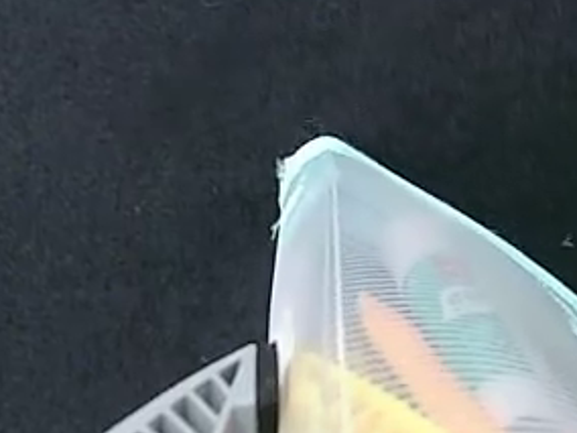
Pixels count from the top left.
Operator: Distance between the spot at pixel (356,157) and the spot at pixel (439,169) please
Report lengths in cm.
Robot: 2.1
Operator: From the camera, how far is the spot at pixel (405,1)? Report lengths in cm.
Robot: 20.3
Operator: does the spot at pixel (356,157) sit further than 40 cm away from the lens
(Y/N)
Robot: N
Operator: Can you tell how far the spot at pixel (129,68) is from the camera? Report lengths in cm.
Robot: 19.9
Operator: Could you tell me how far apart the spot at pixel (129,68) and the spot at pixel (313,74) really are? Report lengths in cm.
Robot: 4.0
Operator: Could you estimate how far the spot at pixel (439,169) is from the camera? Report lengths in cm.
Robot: 20.6
